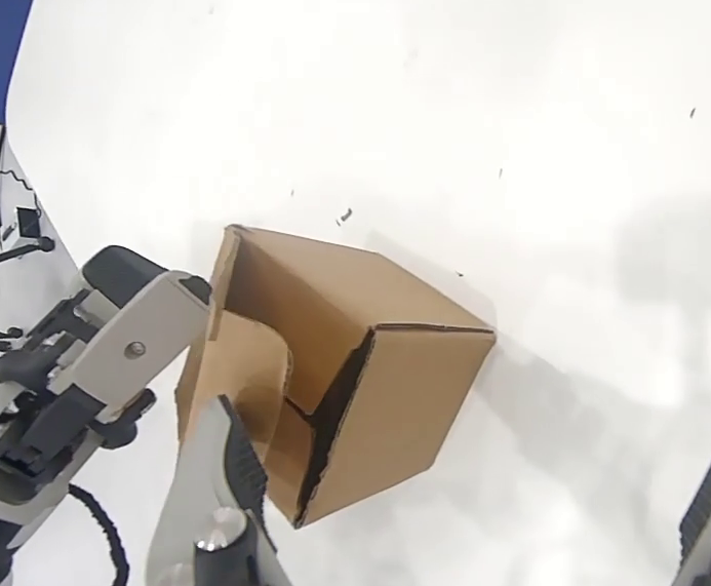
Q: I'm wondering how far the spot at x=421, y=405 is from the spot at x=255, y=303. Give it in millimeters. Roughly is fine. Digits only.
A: 71
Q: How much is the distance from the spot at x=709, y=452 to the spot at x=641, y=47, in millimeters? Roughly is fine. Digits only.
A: 151
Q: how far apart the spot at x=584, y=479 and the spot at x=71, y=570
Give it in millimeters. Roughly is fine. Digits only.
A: 2835
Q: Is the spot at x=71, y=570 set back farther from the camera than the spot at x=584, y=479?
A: yes
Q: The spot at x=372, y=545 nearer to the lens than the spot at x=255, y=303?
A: no
